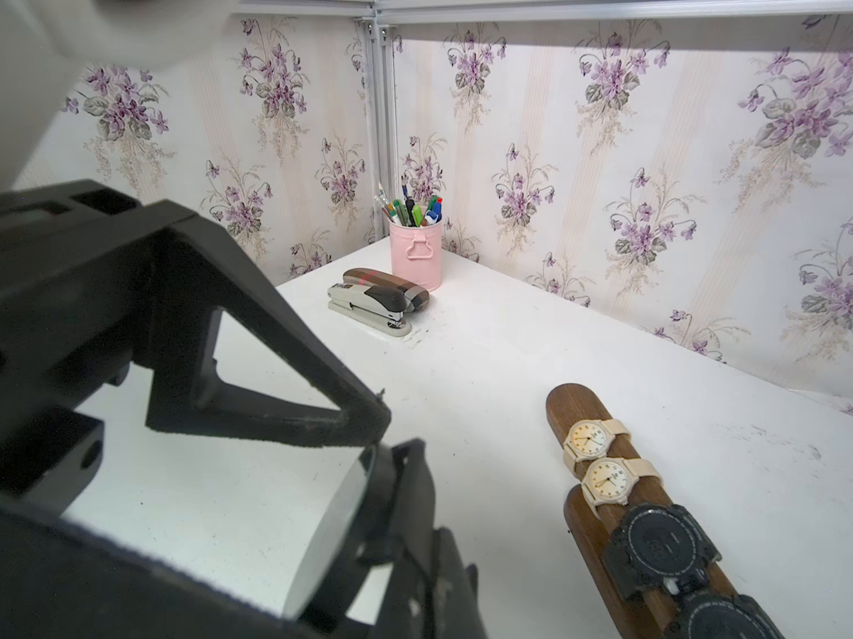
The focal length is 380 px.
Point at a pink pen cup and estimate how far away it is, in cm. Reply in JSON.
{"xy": [413, 242], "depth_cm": 60.8}
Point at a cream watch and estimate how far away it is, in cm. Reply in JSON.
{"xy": [589, 439], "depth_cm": 32.2}
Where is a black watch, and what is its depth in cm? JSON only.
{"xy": [660, 551], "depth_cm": 24.7}
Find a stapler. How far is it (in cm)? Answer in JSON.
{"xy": [375, 305], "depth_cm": 57.3}
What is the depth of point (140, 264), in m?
0.092
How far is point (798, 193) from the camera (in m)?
0.445
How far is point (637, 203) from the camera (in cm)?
56.0
